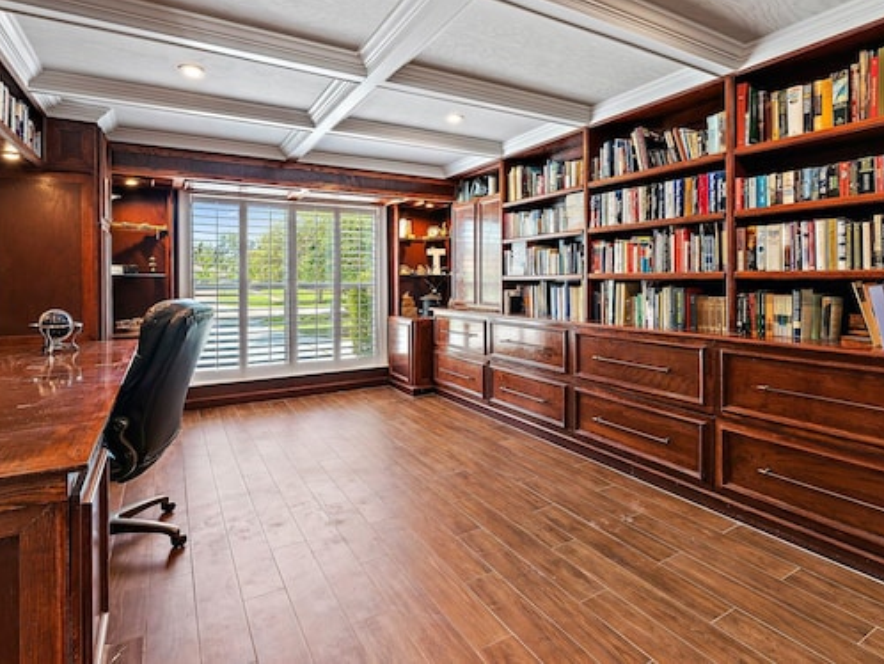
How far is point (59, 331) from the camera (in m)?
2.791
